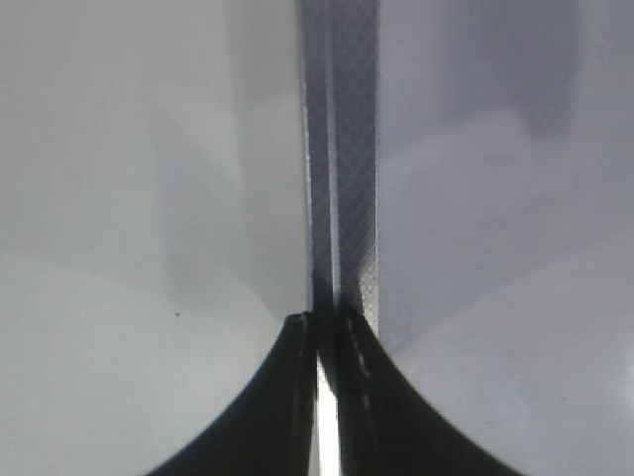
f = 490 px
What distance separates the surface at (158, 409) from the camera?
(a) 6.4 cm (b) 30.3 cm (c) 13.9 cm (d) 65.9 cm
c
Next: the surface at (499, 320) or the surface at (239, 53), which is closer to the camera?
(a) the surface at (499, 320) (b) the surface at (239, 53)
b
Please tell me the depth of the surface at (605, 74) as seen from the camera.
(a) 12.1 cm (b) 6.6 cm
a
